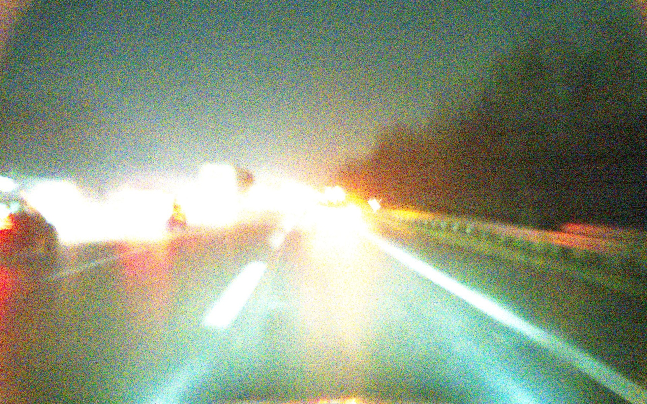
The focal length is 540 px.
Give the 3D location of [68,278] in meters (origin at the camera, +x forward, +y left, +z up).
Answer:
(10.31, 4.94, -1.44)

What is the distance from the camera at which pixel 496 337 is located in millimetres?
6067

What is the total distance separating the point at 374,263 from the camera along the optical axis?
42.6ft

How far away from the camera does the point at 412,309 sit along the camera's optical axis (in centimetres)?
760

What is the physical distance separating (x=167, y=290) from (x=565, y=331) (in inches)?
238

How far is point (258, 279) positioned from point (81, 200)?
17.1 meters

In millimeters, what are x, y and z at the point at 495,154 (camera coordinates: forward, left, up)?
(27280, -8345, 2114)

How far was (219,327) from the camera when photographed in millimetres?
6683

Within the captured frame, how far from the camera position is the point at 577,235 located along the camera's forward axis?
1266cm

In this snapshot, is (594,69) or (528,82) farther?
(528,82)

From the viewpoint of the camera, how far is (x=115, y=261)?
12.9 metres

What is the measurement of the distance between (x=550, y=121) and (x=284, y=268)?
46.6 ft

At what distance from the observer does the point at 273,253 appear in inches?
595

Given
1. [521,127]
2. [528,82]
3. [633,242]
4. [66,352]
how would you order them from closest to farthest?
1. [66,352]
2. [633,242]
3. [528,82]
4. [521,127]

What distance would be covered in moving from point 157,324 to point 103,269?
5552mm

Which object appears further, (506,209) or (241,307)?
(506,209)

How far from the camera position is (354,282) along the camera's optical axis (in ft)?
33.1

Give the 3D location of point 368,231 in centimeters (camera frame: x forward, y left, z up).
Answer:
(2103, -153, -120)

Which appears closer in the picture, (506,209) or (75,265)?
(75,265)

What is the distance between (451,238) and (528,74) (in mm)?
7455

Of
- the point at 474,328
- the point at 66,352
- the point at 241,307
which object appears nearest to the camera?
the point at 66,352

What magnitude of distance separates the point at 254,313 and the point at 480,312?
10.0ft

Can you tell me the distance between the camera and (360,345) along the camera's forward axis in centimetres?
601
